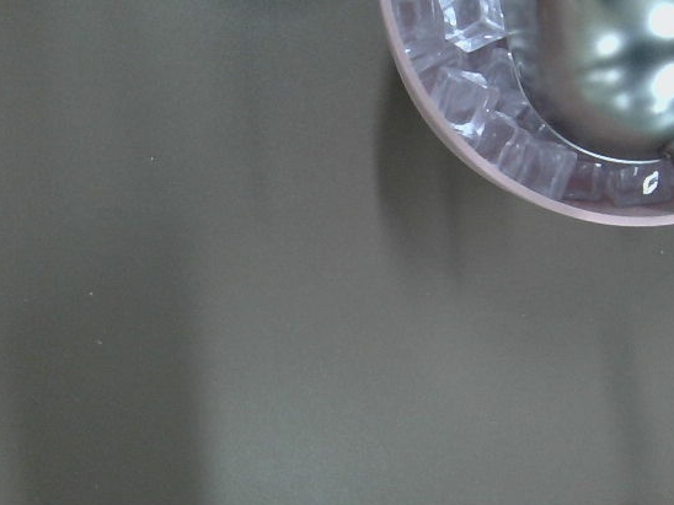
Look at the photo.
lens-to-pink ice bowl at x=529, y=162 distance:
234 millimeters
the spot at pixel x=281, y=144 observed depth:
296 millimeters
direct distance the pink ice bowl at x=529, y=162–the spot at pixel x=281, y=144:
127 millimeters
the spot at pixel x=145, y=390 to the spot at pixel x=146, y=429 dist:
20 millimeters
